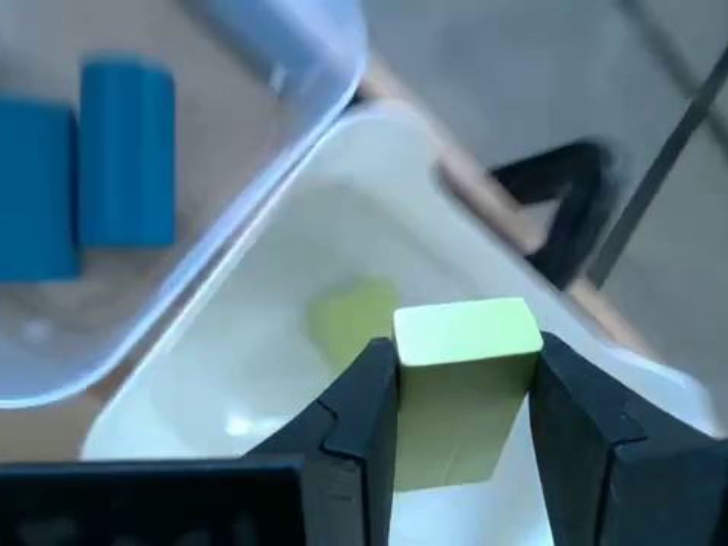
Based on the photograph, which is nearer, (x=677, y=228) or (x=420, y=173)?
(x=420, y=173)

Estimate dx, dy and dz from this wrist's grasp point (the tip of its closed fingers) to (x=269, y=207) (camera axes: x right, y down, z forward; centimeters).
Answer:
(-4.6, -3.7, 2.9)

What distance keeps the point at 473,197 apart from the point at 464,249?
5.0cm

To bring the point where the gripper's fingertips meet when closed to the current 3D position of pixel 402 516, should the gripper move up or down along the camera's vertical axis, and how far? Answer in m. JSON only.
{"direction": "down", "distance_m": 0.101}

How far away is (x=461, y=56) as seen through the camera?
121.1cm

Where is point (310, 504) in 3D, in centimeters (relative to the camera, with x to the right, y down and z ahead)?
(-0.5, 2.4, 5.1)

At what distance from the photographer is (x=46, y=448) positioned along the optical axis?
19.5cm

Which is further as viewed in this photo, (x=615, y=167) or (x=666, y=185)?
(x=666, y=185)

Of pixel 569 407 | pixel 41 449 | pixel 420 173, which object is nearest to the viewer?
pixel 569 407

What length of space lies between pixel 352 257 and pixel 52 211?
113 mm

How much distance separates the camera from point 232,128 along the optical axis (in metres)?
0.212

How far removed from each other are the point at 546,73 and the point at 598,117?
0.678 feet

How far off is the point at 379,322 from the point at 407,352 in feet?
0.461

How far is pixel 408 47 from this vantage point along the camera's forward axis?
1164 millimetres

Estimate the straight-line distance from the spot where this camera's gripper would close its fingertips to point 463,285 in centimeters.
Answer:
13.6

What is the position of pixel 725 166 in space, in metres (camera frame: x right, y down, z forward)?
(1.208, -0.358, 1.523)

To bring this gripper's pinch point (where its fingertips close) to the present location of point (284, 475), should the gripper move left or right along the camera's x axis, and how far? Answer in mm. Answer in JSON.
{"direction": "left", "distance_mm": 28}

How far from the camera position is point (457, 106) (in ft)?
3.940

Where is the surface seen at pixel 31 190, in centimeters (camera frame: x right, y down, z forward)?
(-11.0, -2.7, 17.3)

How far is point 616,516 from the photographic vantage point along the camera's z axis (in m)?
0.061

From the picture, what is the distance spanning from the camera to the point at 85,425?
199mm

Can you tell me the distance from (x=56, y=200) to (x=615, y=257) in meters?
1.427

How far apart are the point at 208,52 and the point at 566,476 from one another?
20.6 cm

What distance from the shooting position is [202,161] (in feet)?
0.684

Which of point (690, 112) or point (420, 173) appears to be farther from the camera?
point (690, 112)

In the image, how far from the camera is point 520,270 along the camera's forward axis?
194 mm

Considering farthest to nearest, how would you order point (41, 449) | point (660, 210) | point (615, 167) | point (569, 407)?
point (660, 210), point (615, 167), point (41, 449), point (569, 407)
